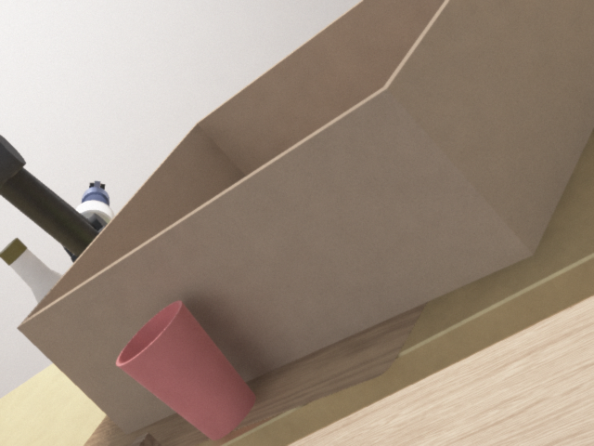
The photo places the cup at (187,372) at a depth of 42 in.
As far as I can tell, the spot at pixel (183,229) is 42 in from the camera.
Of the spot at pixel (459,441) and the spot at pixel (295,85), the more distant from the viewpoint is the spot at pixel (459,441).
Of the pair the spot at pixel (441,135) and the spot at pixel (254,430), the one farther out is the spot at pixel (254,430).
